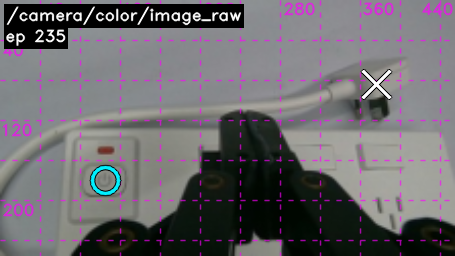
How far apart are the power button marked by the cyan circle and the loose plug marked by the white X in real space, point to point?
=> about 0.153 metres
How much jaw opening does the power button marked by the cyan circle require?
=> about 0.018 metres
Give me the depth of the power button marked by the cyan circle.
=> about 0.131 metres
